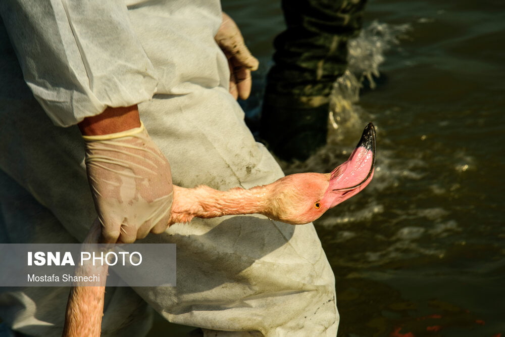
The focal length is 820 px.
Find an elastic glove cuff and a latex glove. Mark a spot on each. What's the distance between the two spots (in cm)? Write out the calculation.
Elastic glove cuff: pixel (115, 134), depth ≈ 91.1 cm
Latex glove: pixel (129, 185), depth ≈ 91.7 cm
Offset across the image ≈ 5.8 cm
Depth offset = 91.7 − 91.1 = 0.6 cm
Straight-line distance = √(offset across the image² + depth offset²) = √(5.8² + 0.6²) = 5.8 cm
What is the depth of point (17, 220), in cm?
113.3
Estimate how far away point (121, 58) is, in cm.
89.2
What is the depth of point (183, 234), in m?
1.034
